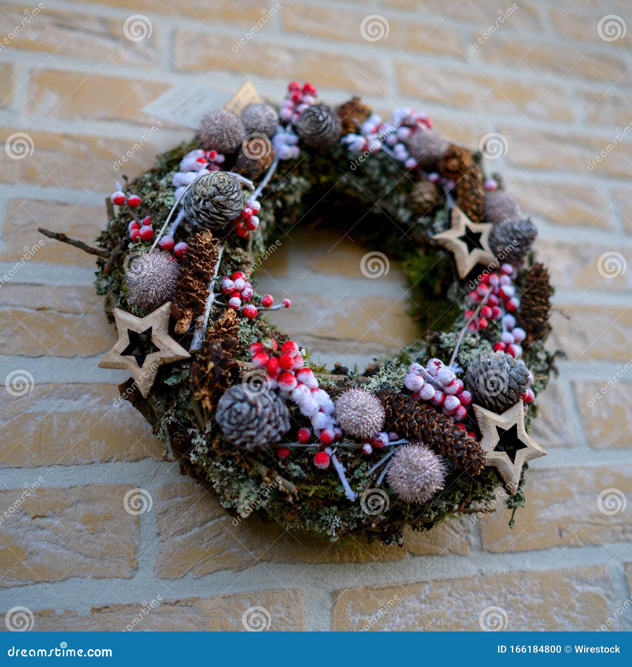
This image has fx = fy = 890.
estimated depth of the star-shaped cutout at <506, 442>:
57 cm
estimated depth of the frosted pine cone at <251, 417>:
51 cm
estimated depth of the christmas wreath at <269, 378>:
53 cm
